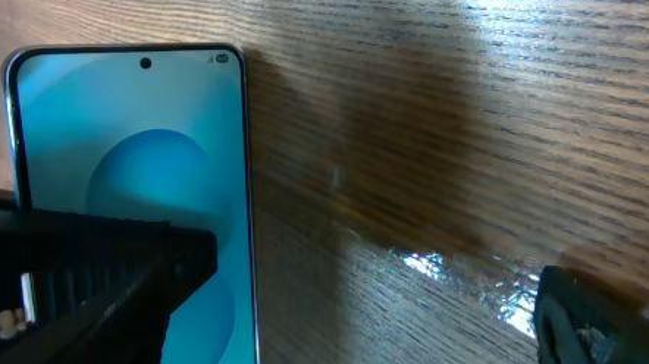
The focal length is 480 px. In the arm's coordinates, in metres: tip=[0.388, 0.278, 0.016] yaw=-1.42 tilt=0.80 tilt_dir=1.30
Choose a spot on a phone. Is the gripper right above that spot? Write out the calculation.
Phone: pixel (129, 121)
Where the gripper would land: (437, 245)
Gap right in the image: about -0.075 m
Gap up in the image: about 0.028 m
Image right, in the arm's axes = (cos(yaw), sin(yaw)) = (cos(-1.42), sin(-1.42)) = (0.150, -0.989)
Image up, in the arm's axes = (-sin(yaw), cos(yaw)) = (0.989, 0.150)
Move = gap right * image right + gap up * image up = -0.075 * (0.150, -0.989) + 0.028 * (0.989, 0.150) = (0.016, 0.078) m
Goal = tip + move = (0.388, 0.278) + (0.016, 0.078) = (0.404, 0.356) m
Distance to move = sqrt(0.016^2 + 0.078^2) = 0.080 m
Lined up (within 0.02 m)? 0.080 >= 0.02, so no
